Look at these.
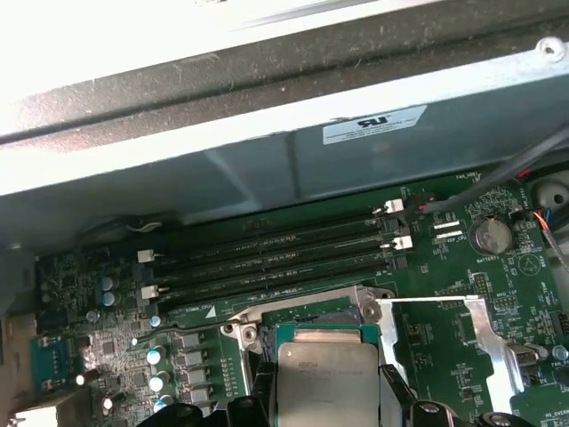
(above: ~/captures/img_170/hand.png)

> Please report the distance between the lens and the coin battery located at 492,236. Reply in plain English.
Close to 21 cm.
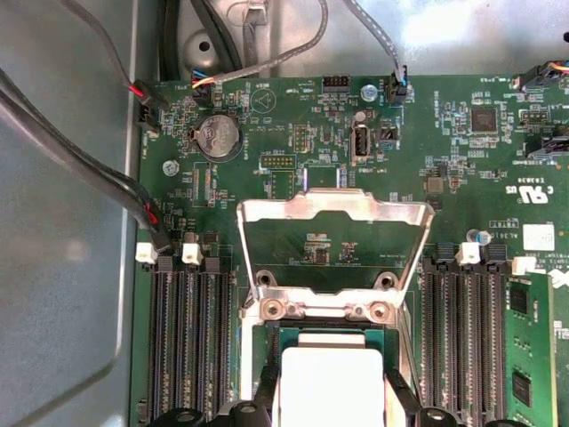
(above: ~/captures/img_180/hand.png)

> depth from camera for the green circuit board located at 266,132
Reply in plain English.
16 cm or so.
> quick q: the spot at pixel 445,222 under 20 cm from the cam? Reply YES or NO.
YES.
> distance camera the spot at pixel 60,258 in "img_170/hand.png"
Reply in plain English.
Maybe 22 cm.
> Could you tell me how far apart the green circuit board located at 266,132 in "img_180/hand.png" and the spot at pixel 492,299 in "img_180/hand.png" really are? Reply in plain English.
My estimate is 12 cm.
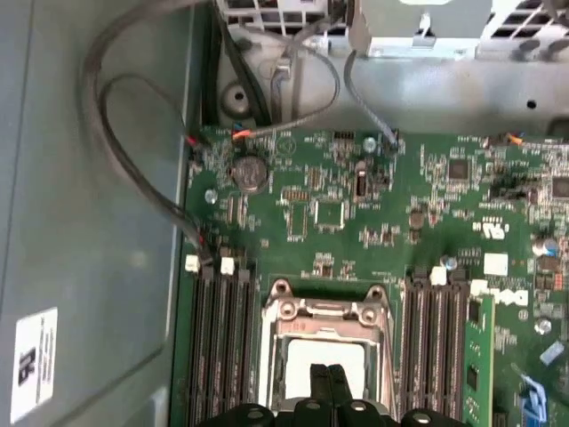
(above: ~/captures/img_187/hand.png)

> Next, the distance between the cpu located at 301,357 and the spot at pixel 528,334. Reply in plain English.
Looks like 13 cm.
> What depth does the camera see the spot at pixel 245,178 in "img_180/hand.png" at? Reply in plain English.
It's about 16 cm away.
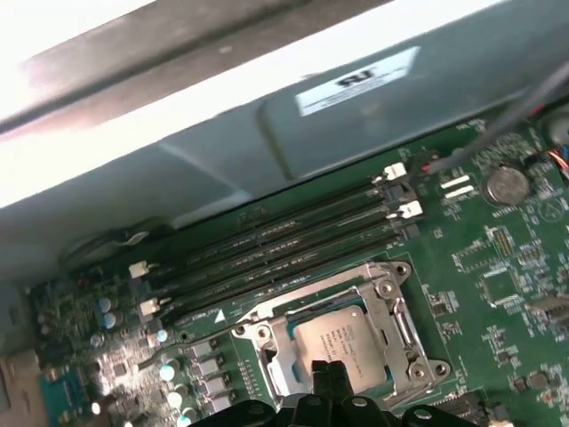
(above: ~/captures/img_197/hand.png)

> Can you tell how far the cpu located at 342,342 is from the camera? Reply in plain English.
Somewhere near 18 cm.
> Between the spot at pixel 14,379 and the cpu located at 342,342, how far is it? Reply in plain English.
Around 17 cm.
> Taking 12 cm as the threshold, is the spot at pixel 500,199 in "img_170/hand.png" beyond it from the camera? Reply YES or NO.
YES.
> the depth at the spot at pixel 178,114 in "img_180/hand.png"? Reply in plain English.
Close to 17 cm.
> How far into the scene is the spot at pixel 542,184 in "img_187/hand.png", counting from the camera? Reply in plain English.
Roughly 20 cm from the viewpoint.
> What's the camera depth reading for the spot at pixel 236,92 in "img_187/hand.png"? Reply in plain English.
23 cm from the camera.
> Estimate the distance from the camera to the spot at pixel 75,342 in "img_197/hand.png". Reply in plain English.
Looks like 20 cm.
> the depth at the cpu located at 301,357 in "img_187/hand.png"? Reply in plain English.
Around 19 cm.
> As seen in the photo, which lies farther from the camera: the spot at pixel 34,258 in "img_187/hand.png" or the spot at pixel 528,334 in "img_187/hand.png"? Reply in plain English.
The spot at pixel 528,334 in "img_187/hand.png" lies farther out.
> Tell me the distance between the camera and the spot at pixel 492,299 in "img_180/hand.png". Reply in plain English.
I'd say 15 cm.
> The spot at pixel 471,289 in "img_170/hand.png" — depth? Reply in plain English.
I'd estimate 21 cm.
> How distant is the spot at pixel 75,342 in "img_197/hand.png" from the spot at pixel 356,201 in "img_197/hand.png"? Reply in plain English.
About 18 cm.
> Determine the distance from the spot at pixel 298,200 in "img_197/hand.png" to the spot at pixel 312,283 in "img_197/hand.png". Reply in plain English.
Around 5 cm.
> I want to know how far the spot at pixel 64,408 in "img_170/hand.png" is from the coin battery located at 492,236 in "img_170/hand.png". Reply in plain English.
That's roughly 26 cm.
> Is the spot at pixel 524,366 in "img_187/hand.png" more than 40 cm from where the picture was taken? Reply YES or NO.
NO.
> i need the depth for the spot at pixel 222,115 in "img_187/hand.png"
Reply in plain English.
Roughly 23 cm from the viewpoint.
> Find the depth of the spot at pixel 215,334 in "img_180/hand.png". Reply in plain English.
Roughly 16 cm from the viewpoint.
